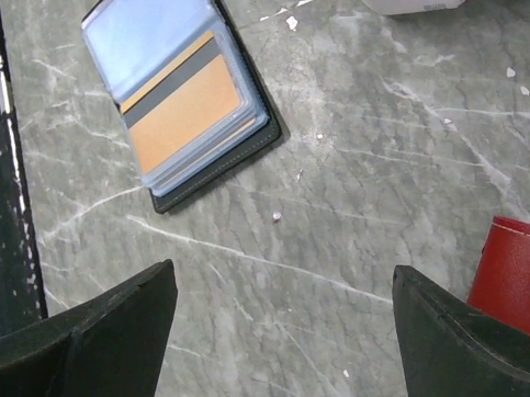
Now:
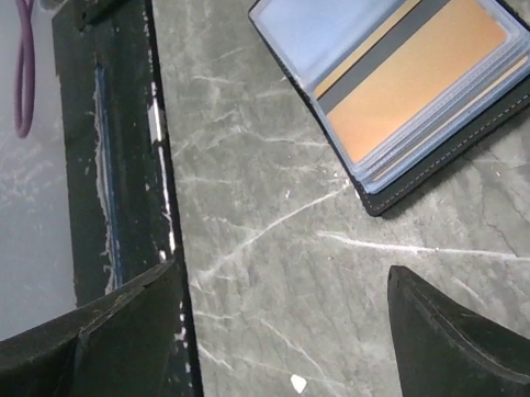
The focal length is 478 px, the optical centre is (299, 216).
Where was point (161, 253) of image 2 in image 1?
[14, 212]
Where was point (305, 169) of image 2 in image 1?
[119, 164]
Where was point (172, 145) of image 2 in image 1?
[19, 119]
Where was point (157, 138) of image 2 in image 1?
[5, 110]
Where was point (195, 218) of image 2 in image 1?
[40, 188]
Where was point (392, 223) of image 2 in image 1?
[174, 218]
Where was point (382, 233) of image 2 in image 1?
[167, 224]
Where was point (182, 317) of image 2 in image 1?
[32, 266]
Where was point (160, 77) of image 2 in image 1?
[6, 51]
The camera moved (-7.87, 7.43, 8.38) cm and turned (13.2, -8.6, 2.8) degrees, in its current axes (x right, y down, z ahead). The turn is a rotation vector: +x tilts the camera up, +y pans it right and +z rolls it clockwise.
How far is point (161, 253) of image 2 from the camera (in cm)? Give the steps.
Match in image 1: (14, 212)
Lens distortion: small
Corrected for the turn = (14, 212) rotated by (-13.2, 8.6, -2.8) degrees = (101, 332)
Parallax in y = 332 - 253 = 79 px
Pixels from centre = 332 - 216 = 116 px
Depth = (focal length * move down - pixels from centre * move ahead) / parallax = (478 * 7.43 - 116 * 8.38) / 79 = (3551.54 - 972.08) / 79 = 2579.46 / 79 = 32.7 cm
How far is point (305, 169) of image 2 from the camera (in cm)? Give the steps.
Match in image 1: (119, 164)
Lens distortion: small
Corrected for the turn = (119, 164) rotated by (-13.2, 8.6, -2.8) degrees = (197, 281)
Parallax in y = 281 - 169 = 112 px
Pixels from centre = 281 - 216 = 65 px
Depth = (focal length * move down - pixels from centre * move ahead) / parallax = (478 * 7.43 - 65 * 8.38) / 112 = (3551.54 - 544.7) / 112 = 3006.84 / 112 = 26.8 cm
